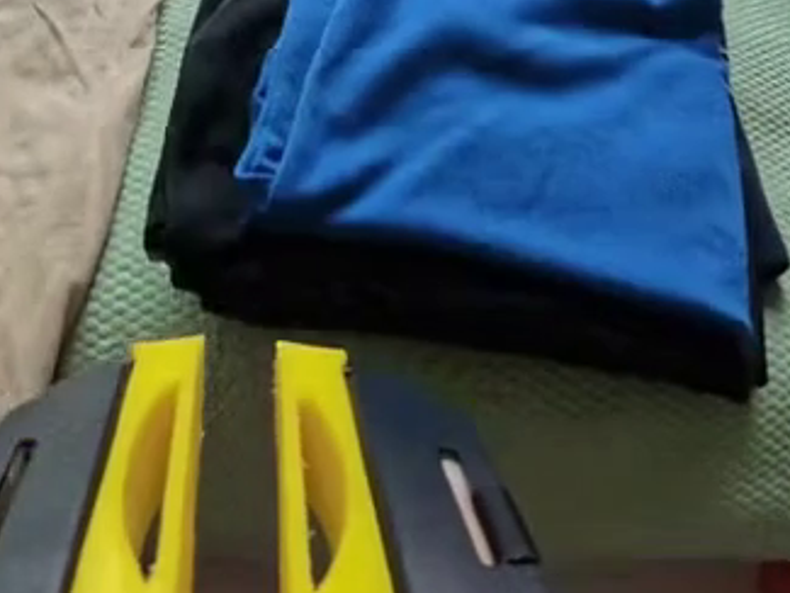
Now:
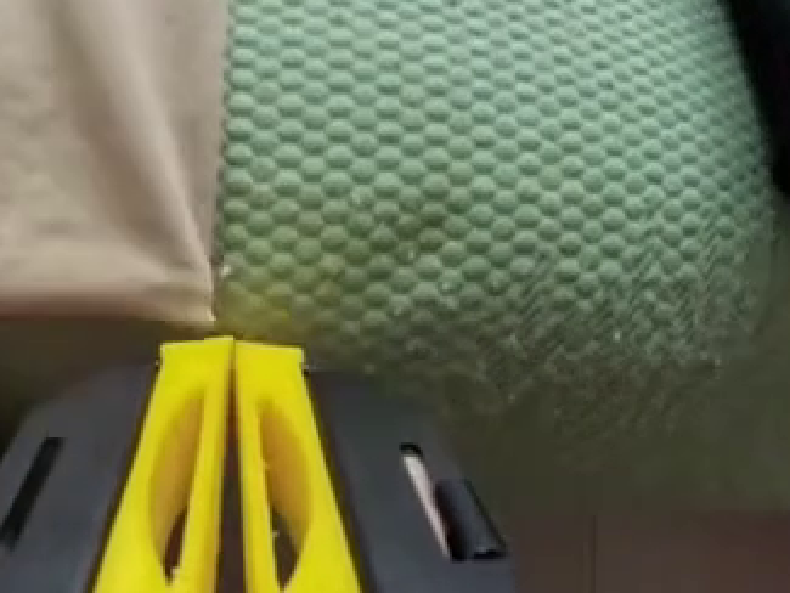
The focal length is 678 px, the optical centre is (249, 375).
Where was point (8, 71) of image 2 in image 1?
out of view
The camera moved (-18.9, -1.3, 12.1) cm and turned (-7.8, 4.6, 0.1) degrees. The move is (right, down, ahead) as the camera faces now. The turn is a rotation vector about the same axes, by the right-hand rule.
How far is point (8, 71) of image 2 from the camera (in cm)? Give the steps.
In image 1: out of view, so can't triangulate
Depth by eye ≈ 15.8 cm
